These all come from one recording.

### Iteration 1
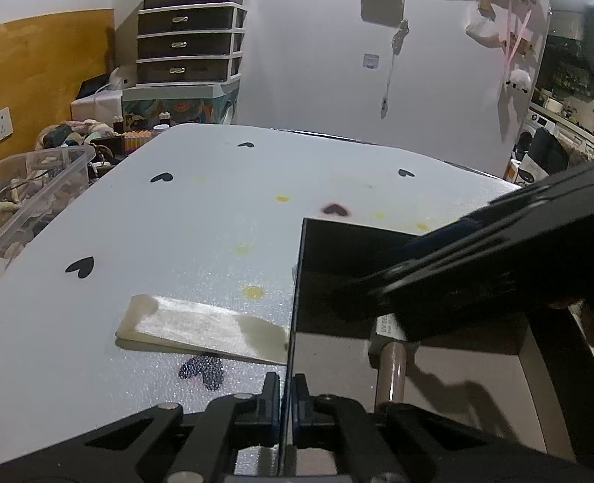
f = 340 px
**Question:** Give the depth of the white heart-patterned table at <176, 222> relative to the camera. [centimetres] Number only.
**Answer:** 33

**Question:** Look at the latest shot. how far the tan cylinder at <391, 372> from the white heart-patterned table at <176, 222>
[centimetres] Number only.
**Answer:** 24


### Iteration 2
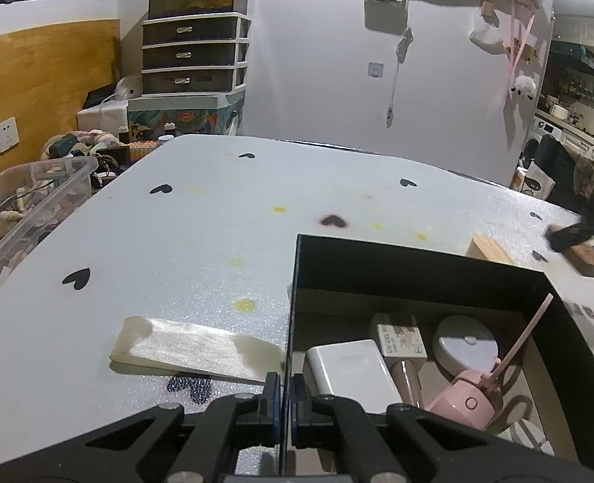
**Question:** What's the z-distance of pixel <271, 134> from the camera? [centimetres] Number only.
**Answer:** 131

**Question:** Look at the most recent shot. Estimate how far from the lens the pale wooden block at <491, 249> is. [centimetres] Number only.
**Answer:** 33

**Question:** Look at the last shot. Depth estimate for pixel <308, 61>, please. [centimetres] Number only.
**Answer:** 116

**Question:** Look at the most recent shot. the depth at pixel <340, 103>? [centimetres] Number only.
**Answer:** 122

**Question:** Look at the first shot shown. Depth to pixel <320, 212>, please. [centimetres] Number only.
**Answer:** 37

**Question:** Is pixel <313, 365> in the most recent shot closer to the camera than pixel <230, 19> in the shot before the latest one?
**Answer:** yes

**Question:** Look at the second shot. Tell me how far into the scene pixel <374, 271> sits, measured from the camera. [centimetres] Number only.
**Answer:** 23

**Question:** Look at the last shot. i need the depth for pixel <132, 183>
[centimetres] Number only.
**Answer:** 43

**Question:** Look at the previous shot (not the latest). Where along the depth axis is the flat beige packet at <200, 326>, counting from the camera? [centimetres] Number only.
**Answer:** 21

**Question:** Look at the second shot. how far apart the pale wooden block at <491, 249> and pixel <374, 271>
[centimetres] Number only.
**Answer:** 18

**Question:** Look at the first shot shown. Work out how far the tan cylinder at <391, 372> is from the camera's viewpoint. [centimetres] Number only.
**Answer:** 19

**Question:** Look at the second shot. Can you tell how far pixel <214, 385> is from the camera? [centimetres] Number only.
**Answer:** 19

